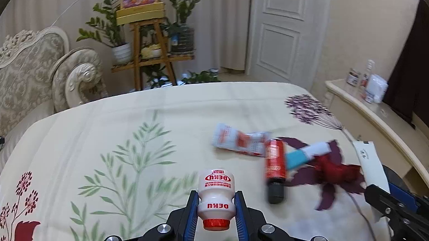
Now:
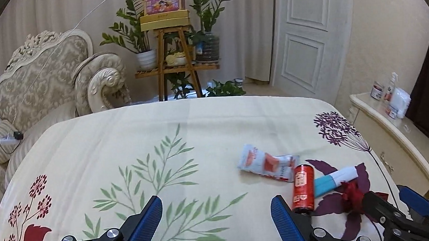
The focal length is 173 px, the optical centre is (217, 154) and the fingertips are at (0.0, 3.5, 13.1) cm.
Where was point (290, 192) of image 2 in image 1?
[262, 165]
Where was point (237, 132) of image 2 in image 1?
[212, 114]
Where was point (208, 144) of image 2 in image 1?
[185, 126]
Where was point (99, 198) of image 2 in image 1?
[84, 185]
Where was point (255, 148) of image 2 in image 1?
[227, 127]
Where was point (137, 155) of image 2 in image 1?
[117, 142]
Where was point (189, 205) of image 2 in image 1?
[168, 182]
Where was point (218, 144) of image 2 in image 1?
[194, 126]
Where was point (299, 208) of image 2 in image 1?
[272, 177]
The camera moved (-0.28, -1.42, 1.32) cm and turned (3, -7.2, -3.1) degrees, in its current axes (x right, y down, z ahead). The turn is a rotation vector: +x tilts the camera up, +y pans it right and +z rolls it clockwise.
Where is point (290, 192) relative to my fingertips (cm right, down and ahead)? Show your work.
In image 1: (262, 165)
Lens distortion: too large to triangulate
Depth by eye ≈ 17.2 cm
Right of the camera ≈ 7.9 cm
Down from the camera ≈ 4.2 cm
From the fingertips = (right, down, depth) − fingertips = (7.9, 4.2, 17.2) − (0.0, 3.5, 13.1) = (7.9, 0.7, 4.1) cm
Between the fingers? no
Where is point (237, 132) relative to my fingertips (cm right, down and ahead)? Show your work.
In image 1: (212, 114)
Lens distortion: small
Without the rotation = (212, 114) rotated by (-3, 7.2, 3.1) degrees = (236, 124)
Shift in y = 124 − 132 = -8 px, too small to triangulate
Depth by eye ≈ 24.9 cm
Right of the camera = (x − centre x) × depth / focal length = (237 − 217) × 24.9 / 173 = 2.9 cm
Down from the camera = (y − centre y) × depth / focal length = (132 − 154) × 24.9 / 173 = -3.2 cm
From the fingertips = (right, down, depth) − fingertips = (2.9, -3.2, 24.9) − (0.0, 3.5, 13.1) = (2.9, -6.7, 11.8) cm
Between the fingers? no
